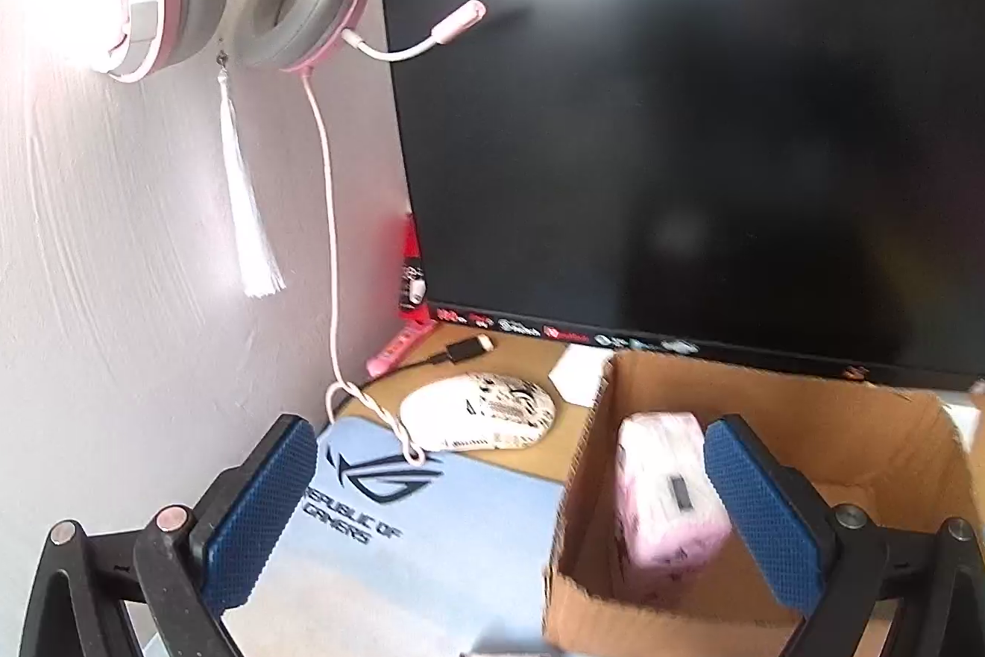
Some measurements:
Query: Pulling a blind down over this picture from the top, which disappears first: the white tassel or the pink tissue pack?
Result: The white tassel.
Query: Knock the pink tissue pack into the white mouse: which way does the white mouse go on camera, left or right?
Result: Left.
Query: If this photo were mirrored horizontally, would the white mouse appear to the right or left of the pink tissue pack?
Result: Right.
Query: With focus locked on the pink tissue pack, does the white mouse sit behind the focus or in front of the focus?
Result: Behind the focus.
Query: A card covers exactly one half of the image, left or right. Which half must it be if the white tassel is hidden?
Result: Left.
